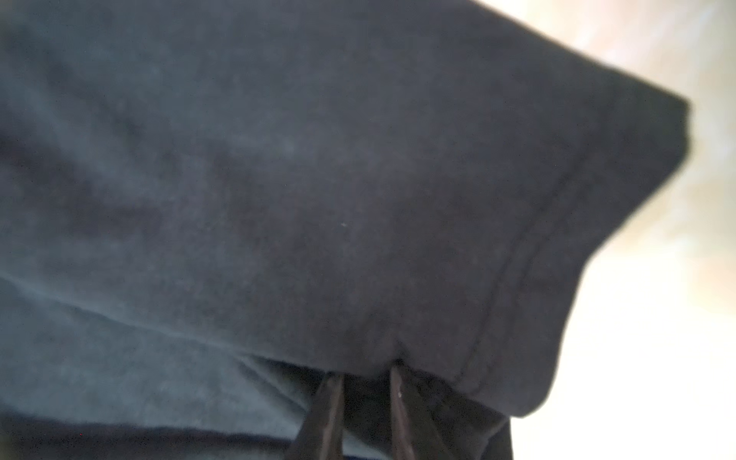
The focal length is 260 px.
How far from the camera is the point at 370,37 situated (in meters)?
0.082

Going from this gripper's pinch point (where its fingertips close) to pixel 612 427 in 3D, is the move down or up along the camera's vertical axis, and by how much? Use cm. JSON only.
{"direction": "down", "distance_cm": 2.1}

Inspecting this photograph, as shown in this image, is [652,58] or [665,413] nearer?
[652,58]

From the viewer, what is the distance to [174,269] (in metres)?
0.083

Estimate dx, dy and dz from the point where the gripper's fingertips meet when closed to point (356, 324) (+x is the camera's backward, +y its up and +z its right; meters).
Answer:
(0.009, 0.021, -0.002)

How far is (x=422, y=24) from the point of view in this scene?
8.2cm

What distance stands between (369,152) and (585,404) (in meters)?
0.120

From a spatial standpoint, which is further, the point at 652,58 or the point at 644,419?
the point at 644,419

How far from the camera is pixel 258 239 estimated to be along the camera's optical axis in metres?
0.085

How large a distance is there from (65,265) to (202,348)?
0.050 meters

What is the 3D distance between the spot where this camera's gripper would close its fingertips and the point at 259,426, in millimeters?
43

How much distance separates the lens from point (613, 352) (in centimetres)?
9.4

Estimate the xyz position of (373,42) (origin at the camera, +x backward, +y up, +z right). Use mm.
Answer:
(-82, 56, 3)

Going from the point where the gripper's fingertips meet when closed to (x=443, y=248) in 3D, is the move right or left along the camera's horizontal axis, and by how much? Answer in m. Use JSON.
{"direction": "right", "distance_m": 0.027}

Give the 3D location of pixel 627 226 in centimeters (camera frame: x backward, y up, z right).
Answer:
(-8.5, 0.1, 8.6)

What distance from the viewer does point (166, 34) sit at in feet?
0.265

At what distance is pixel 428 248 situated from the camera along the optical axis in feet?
0.283

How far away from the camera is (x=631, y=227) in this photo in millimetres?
85

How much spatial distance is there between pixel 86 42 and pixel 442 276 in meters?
0.134

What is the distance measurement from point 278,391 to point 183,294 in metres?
0.044

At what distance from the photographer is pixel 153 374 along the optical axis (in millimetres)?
92

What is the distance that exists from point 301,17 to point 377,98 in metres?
0.033

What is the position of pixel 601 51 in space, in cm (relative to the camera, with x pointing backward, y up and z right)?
(-7.6, 4.9, 7.0)
